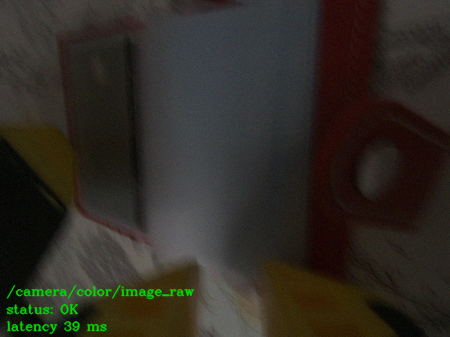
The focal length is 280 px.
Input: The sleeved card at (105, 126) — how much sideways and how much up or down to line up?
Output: 6.1 centimeters to the left, 3.3 centimeters up
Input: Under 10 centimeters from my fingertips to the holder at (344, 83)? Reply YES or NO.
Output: YES
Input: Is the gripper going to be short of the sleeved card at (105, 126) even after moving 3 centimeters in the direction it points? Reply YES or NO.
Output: YES
